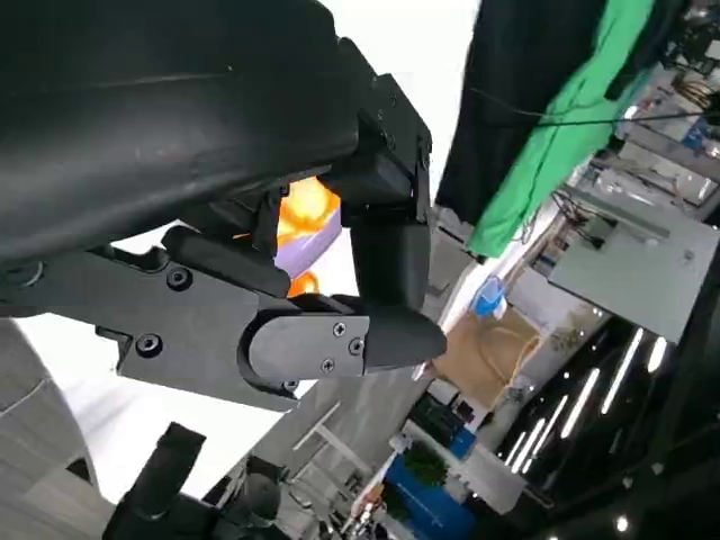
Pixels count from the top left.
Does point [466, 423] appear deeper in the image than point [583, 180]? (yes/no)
yes
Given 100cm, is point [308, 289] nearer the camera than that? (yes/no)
yes
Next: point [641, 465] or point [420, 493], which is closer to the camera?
point [641, 465]
